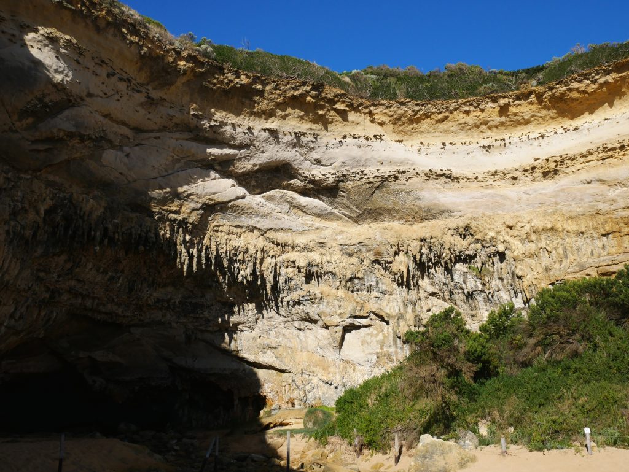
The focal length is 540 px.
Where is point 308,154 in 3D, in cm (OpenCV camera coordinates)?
(-21, -261, 1734)

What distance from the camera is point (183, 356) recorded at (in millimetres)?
16562

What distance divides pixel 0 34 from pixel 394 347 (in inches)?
526

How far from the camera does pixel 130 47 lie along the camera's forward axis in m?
14.7

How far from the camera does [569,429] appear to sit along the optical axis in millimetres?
11008

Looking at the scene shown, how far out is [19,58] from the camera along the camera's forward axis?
12.9 m

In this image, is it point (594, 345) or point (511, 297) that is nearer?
point (594, 345)

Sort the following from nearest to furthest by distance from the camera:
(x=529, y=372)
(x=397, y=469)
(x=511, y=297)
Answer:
(x=397, y=469) → (x=529, y=372) → (x=511, y=297)

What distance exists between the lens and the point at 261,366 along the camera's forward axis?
1650cm

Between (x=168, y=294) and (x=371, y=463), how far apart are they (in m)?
7.71

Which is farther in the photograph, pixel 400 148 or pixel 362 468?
pixel 400 148

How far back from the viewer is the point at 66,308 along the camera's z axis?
1452 centimetres

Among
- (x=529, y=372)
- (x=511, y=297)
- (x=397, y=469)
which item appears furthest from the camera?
(x=511, y=297)

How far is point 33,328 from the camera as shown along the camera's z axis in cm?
1406

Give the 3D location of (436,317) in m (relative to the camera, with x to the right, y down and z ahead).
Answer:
(3.37, 2.24, 14.96)

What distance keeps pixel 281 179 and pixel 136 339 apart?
6.59 m

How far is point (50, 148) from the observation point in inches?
538

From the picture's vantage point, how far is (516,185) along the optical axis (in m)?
17.3

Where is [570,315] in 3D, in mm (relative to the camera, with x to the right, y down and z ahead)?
(6543, 2037, 13828)

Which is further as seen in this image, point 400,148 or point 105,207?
point 400,148

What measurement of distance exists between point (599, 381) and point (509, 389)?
200 cm

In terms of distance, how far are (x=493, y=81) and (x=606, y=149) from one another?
6.04 meters

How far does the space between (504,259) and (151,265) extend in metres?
10.5
